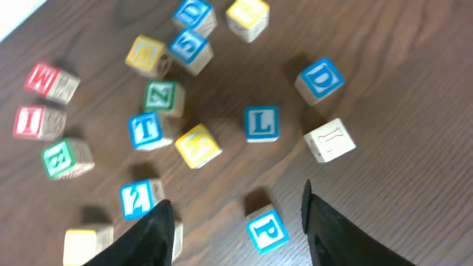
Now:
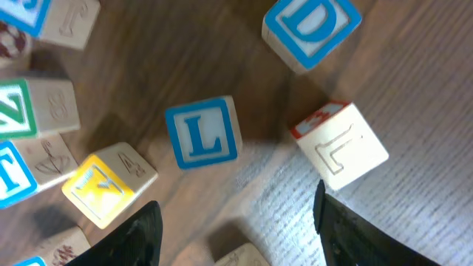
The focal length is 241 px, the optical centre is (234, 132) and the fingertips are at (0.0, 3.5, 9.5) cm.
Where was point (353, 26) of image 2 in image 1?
[340, 83]
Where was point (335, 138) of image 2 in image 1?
[329, 133]
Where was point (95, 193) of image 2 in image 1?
[195, 146]
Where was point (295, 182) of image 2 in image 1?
[304, 167]
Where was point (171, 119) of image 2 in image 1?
[247, 112]
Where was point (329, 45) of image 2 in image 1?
[329, 90]
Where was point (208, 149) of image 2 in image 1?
[263, 129]
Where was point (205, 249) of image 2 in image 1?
[241, 206]
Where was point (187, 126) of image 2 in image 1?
[254, 117]
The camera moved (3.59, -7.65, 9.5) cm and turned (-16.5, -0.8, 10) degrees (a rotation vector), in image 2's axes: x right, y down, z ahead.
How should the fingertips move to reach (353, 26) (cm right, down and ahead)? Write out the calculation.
Same point in image 1: (340, 83)
Lens distortion: small
Without the rotation = (340, 83) rotated by (16.5, 0.8, -10) degrees = (339, -18)
Shift in y = -18 − 26 = -44 px
Pixels from centre = -18 − 132 = -150 px
Depth = (focal length × move down − pixels from centre × move ahead) / shift = (241 × (-7.65) − (-150) × 9.5) / (-44) = (-1843.65 − (-1425)) / (-44) = -418.65 / (-44) = 9.5 cm
Right of the camera = (x − centre x) × depth / focal length = (353 − 234) × 9.5 / 241 = 4.7 cm
Down from the camera = (y − centre y) × depth / focal length = (26 − 132) × 9.5 / 241 = -4.2 cm
Offset = (right, down, depth) − fingertips = (4.7, -4.2, 9.5) − (0.0, 3.5, 9.5) = (4.7, -7.7, 0.0) cm
Between the fingers? no
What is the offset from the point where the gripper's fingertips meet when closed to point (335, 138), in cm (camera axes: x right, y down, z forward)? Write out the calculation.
Same point in image 1: (329, 133)
Lens distortion: small
Without the rotation = (329, 133) rotated by (16.5, 0.8, -10) degrees = (330, 44)
Shift in y = 44 − 138 = -94 px
Pixels from centre = 44 − 132 = -88 px
Depth = (focal length × move down − pixels from centre × move ahead) / shift = (241 × (-7.65) − (-88) × 9.5) / (-94) = (-1843.65 − (-836)) / (-94) = -1007.65 / (-94) = 10.7 cm
Right of the camera = (x − centre x) × depth / focal length = (335 − 234) × 10.7 / 241 = 4.5 cm
Down from the camera = (y − centre y) × depth / focal length = (138 − 132) × 10.7 / 241 = 0.3 cm
Offset = (right, down, depth) − fingertips = (4.5, 0.3, 10.7) − (0.0, 3.5, 9.5) = (4.5, -3.2, 1.2) cm
Between the fingers? no
